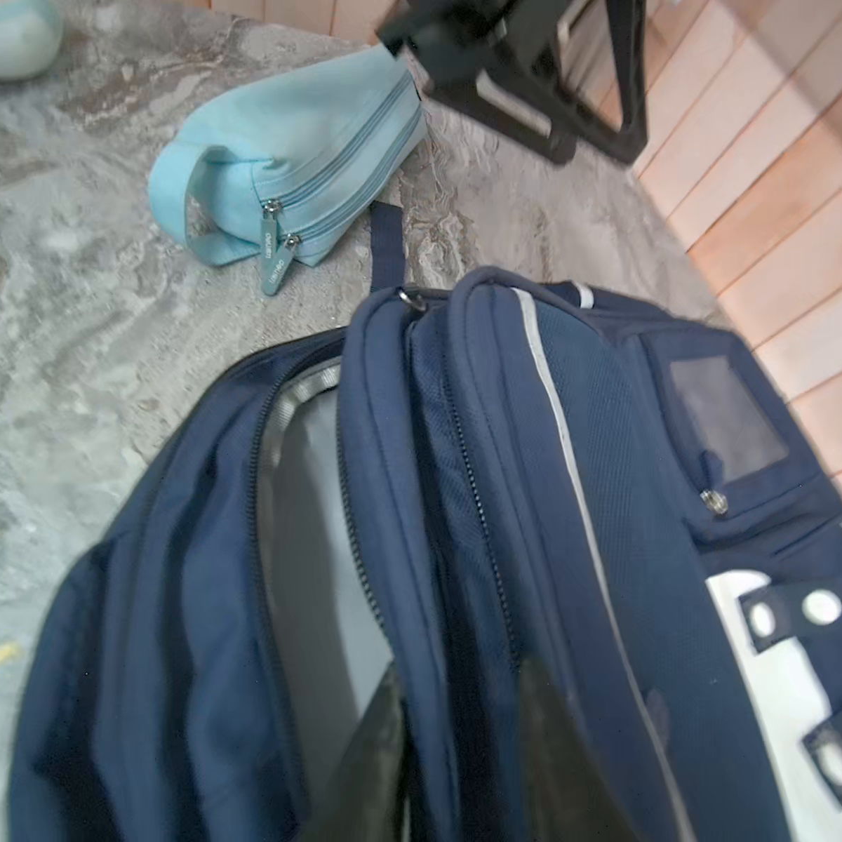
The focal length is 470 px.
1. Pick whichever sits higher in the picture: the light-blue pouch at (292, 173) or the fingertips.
the light-blue pouch at (292, 173)
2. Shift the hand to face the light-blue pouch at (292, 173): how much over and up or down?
left: 3.9 inches, up: 3.1 inches
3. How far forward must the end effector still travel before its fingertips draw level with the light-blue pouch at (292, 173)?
9.9 inches
